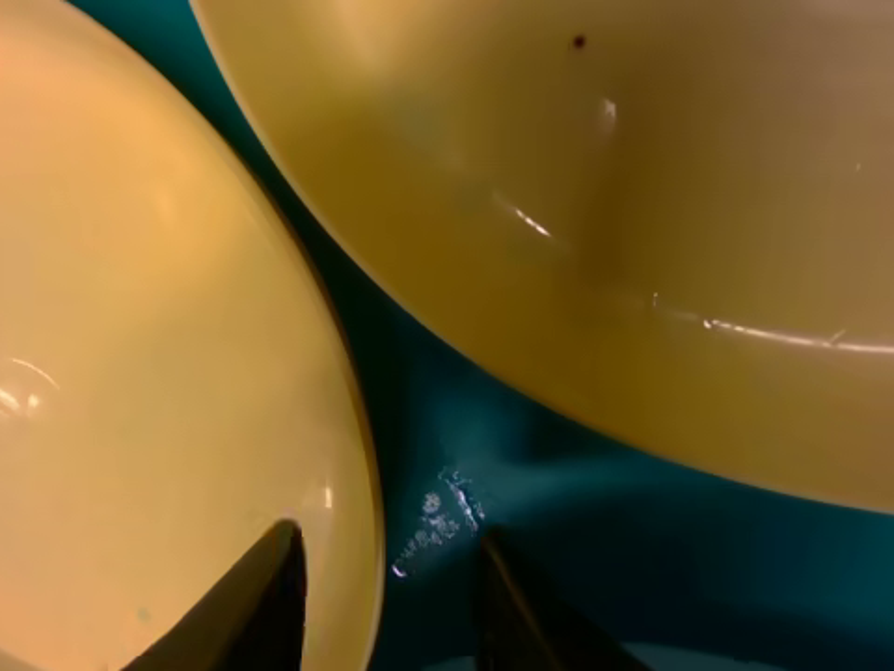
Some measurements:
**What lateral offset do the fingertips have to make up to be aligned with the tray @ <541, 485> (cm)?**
Looks like 2.8 cm right.

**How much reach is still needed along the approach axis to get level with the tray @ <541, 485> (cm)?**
Looks like 1.7 cm.

